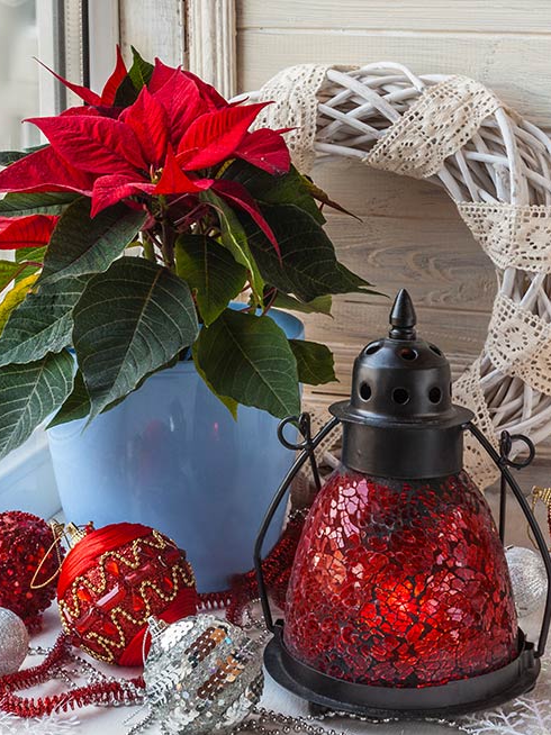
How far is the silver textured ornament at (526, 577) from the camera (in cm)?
89.7
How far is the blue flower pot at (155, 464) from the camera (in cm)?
92.4
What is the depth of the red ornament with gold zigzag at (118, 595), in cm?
81.2
